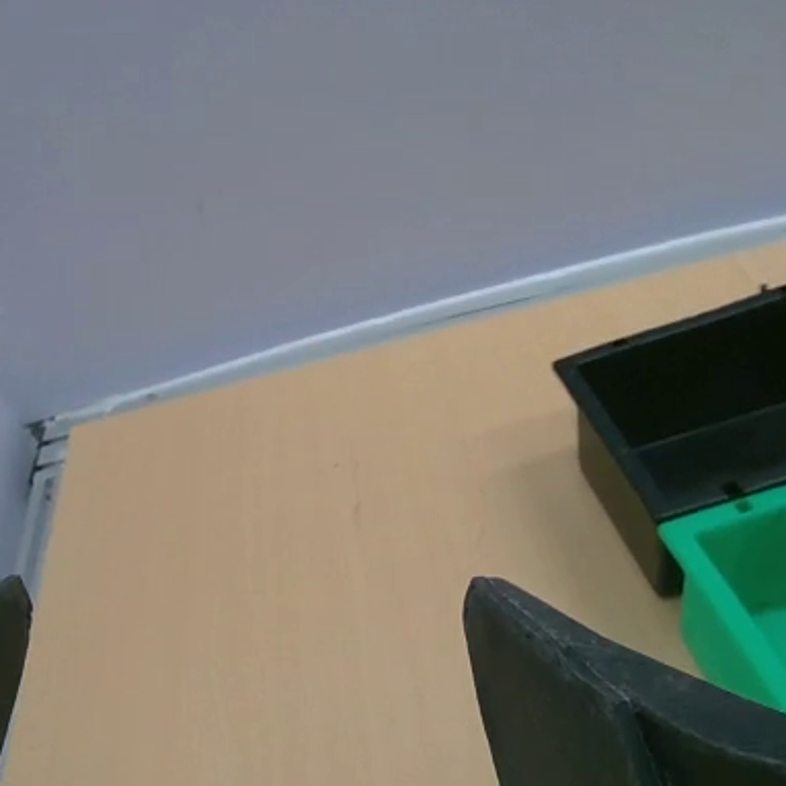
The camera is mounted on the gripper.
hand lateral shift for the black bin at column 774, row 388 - Right: 28.4 centimeters.
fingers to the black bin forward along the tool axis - 24.6 centimeters.
